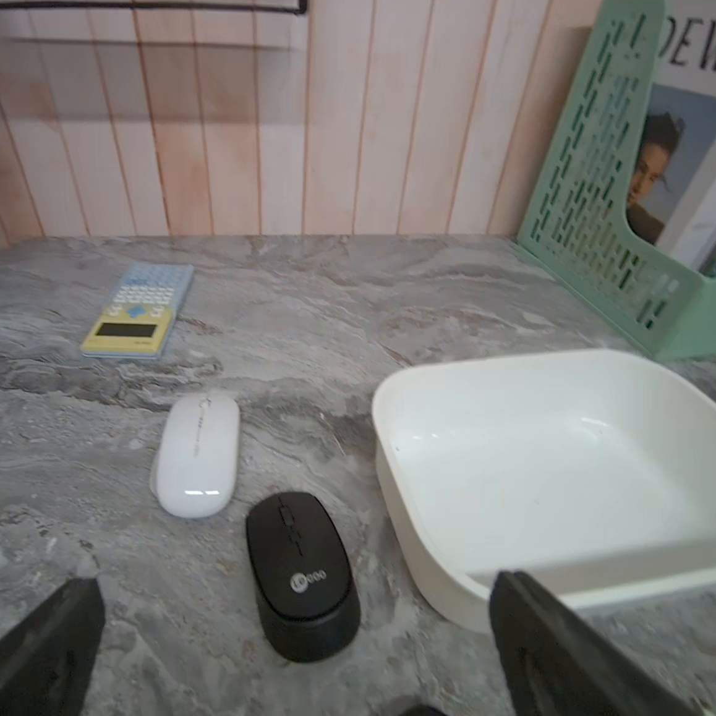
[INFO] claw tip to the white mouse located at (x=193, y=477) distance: 207 millimeters.
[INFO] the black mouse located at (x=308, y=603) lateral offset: Right: 7 millimeters.
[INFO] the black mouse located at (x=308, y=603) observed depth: 226 millimeters.
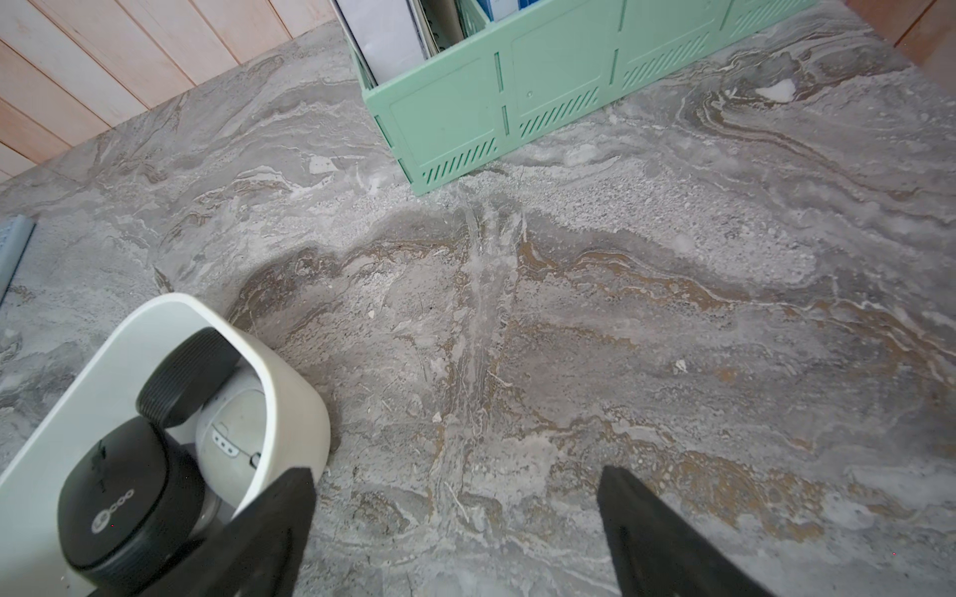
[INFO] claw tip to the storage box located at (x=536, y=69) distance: 227 millimeters.
